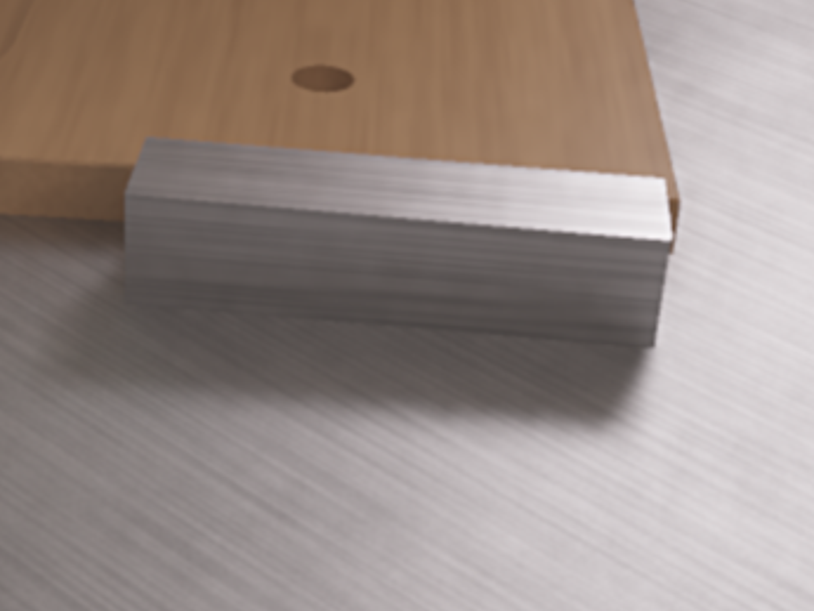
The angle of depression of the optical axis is 32 degrees.
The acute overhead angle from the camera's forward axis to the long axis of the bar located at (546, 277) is 89 degrees.
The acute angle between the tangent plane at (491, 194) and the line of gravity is 90 degrees.
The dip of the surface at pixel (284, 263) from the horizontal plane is 90 degrees.
